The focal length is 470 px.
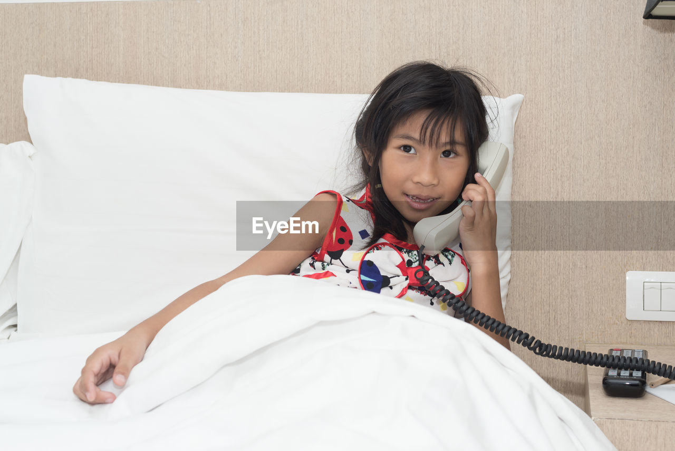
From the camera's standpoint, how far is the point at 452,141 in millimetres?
848

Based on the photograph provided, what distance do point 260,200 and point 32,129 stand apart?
53cm

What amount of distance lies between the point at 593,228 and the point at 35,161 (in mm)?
1228

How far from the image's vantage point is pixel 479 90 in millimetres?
957

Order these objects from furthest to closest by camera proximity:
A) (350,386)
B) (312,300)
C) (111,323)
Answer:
(111,323) > (312,300) > (350,386)

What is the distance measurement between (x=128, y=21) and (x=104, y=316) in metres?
0.70

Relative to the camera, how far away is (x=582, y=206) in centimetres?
102

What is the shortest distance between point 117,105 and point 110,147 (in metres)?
0.10

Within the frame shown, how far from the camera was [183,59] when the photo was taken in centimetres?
114

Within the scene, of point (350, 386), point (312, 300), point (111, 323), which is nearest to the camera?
point (350, 386)

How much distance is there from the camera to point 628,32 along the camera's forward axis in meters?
1.01

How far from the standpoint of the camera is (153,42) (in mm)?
1145

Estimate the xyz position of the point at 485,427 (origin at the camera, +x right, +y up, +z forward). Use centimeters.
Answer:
(16, -22, 51)

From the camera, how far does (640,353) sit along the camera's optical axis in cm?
80

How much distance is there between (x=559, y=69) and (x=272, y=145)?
2.10 feet

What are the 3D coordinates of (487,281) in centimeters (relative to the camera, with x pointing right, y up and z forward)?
(28, -10, 88)

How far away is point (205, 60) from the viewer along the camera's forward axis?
1.13 metres

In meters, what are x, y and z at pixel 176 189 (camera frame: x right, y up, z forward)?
(-0.34, 0.08, 1.01)

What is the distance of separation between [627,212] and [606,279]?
0.49 feet

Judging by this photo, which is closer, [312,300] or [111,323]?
[312,300]

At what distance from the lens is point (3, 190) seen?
1.02m

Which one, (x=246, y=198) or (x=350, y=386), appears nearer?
(x=350, y=386)

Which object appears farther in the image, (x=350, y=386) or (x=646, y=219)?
(x=646, y=219)
